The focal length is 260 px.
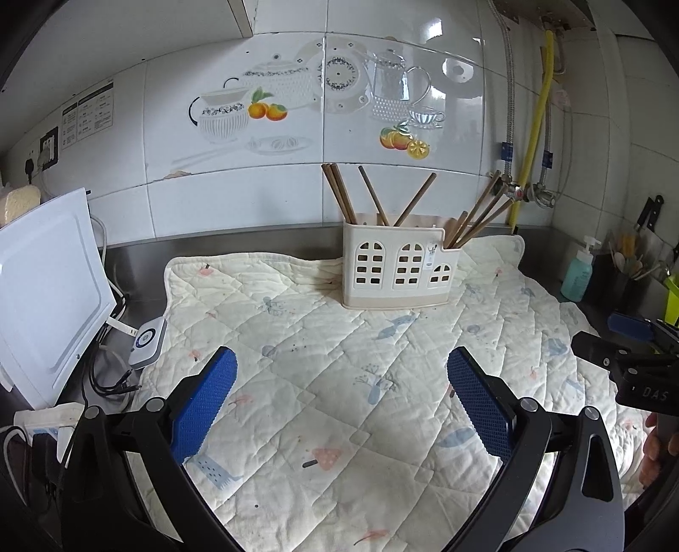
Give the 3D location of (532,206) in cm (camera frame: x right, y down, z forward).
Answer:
(49.9, -17.9, 53.3)

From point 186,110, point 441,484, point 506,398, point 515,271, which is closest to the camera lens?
point 506,398

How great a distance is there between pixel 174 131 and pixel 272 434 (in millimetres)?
472

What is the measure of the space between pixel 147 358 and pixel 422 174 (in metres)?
0.547

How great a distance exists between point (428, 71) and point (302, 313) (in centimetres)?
49.4

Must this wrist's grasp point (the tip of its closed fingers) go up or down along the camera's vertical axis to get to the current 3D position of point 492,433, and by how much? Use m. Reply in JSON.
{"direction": "down", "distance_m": 0.017}

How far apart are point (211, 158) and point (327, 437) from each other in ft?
1.432

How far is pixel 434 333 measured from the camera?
368mm

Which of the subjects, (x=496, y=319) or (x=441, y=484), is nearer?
(x=441, y=484)

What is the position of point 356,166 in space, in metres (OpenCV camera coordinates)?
(0.025, -0.188, 0.429)

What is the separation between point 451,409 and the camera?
9.68 inches

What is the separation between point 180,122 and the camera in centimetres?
32.7

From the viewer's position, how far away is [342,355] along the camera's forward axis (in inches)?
12.95

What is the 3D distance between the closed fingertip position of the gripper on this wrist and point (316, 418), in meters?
0.162

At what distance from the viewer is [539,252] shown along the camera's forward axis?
573 mm

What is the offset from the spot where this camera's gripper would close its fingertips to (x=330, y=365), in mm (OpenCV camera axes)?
(-14, 78, 182)

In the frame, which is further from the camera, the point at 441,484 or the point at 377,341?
the point at 377,341

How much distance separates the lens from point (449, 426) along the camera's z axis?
0.227 metres

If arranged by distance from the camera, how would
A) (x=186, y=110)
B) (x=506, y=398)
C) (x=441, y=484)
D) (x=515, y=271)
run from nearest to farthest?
(x=506, y=398) → (x=441, y=484) → (x=186, y=110) → (x=515, y=271)

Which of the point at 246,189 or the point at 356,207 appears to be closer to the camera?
the point at 246,189

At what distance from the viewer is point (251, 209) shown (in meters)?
0.429

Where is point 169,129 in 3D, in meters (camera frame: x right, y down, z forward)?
(-0.295, -0.249, 0.326)

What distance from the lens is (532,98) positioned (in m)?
0.396

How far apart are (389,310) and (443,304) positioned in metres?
0.104

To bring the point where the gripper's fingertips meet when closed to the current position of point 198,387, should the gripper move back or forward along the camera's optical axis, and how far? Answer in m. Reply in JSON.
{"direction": "back", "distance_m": 0.055}

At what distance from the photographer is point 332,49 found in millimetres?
320

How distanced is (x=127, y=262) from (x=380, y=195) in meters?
0.520
